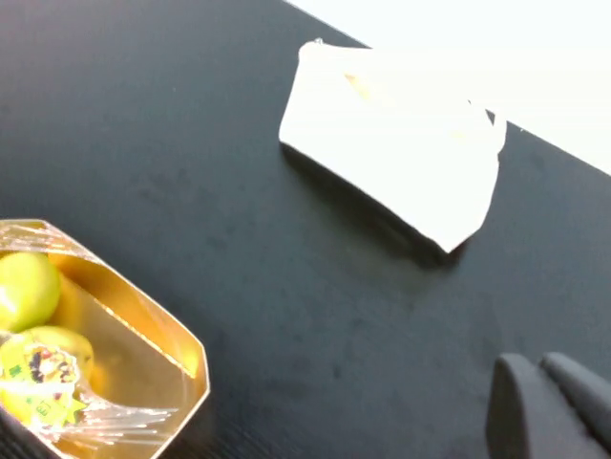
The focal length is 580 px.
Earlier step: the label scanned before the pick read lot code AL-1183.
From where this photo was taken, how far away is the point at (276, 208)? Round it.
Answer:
approx. 50 centimetres
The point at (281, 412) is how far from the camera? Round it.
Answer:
approx. 39 centimetres
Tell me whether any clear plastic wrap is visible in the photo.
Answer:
Yes, there is torn clear plastic wrap in the photo.
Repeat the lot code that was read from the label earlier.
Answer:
The lot code was AL-1183.
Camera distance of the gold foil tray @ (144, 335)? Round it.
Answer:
approx. 41 centimetres
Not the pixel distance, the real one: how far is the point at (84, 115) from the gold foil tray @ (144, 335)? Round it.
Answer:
approx. 24 centimetres
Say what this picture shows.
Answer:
The picture shows a dark tabletop with a white box-like object near the top and a gold container of yellow-green round fruit at the lower left.
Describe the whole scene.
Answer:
A dark surface fills most of the view, with a very bright white area beyond its edge at the upper right. A white, box-like object sits near that edge, and a gold container with round yellow-green fruit and torn clear plastic is at the lower left. Dark gripper fingers show at the lower right.
